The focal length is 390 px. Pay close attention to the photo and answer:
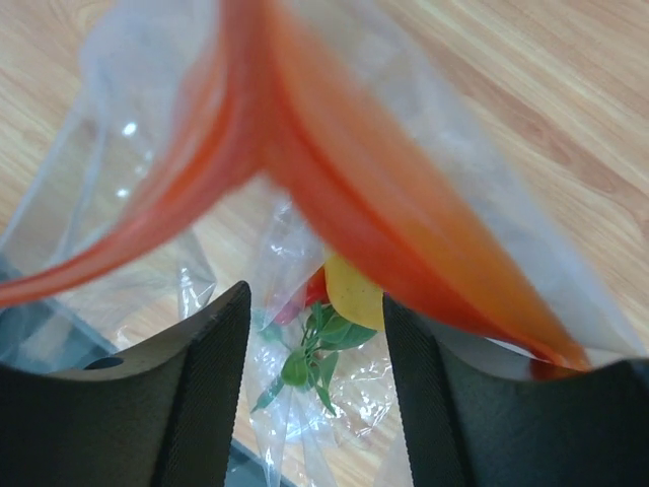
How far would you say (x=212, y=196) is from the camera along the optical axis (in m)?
0.239

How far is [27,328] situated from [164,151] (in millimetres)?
161

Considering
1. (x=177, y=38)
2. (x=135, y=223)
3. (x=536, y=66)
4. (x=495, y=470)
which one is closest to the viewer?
(x=495, y=470)

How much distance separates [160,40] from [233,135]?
0.070m

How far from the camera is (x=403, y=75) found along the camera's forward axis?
8.38 inches

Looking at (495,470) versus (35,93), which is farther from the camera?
(35,93)

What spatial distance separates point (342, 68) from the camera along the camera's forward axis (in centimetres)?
21.6

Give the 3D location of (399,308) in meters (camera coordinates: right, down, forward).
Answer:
(0.025, 0.021, 0.126)

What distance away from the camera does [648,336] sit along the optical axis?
8.50 inches

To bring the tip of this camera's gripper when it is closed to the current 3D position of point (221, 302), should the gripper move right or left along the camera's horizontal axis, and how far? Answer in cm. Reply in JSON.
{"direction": "left", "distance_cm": 2.9}

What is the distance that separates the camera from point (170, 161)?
0.239m

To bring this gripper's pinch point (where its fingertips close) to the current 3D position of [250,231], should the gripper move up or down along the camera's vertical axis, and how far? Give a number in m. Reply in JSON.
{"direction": "up", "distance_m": 0.026}

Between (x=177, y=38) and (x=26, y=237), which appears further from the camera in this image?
(x=26, y=237)

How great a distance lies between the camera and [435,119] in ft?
0.702

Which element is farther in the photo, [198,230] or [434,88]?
[198,230]

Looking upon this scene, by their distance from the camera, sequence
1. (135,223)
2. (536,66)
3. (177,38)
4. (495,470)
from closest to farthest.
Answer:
(495,470) < (536,66) < (177,38) < (135,223)

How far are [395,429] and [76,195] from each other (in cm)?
25.3

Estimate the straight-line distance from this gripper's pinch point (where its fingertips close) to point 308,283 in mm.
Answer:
83

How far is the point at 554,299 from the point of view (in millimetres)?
220

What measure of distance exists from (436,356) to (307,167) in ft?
0.513

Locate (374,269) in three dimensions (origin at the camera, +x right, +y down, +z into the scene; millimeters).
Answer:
(30, 15, 216)

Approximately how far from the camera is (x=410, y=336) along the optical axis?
0.362 ft

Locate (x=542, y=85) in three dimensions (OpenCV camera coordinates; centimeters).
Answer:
(11.7, -8.2, 20.4)

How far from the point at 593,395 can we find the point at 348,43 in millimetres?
214

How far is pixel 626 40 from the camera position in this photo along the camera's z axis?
0.643 feet

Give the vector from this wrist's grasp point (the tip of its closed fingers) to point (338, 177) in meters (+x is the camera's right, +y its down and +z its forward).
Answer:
(0.011, -0.057, 0.071)

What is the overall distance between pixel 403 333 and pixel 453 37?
16.8 cm
